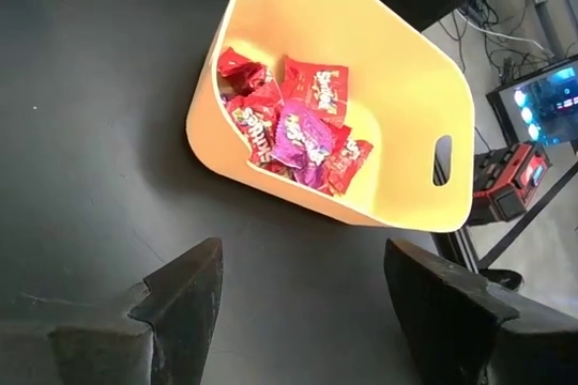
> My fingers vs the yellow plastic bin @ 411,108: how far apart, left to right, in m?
Right: 0.155 metres
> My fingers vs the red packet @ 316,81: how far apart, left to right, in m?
Right: 0.037 metres
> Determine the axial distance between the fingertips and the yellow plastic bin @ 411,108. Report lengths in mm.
Roughly 325 millimetres
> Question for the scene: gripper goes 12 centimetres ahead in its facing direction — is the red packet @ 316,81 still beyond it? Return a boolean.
True
